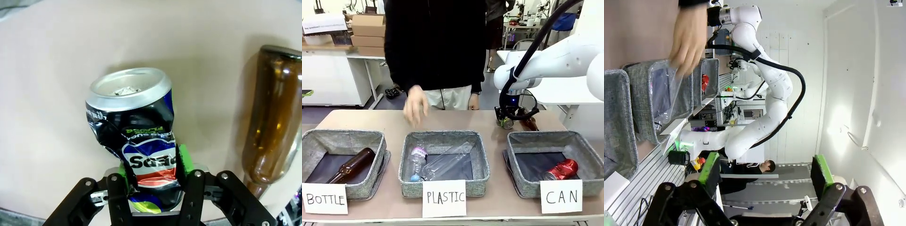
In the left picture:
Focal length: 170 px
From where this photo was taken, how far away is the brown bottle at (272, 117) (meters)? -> about 0.102m
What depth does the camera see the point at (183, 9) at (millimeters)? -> about 99mm
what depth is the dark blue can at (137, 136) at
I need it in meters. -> about 0.093m
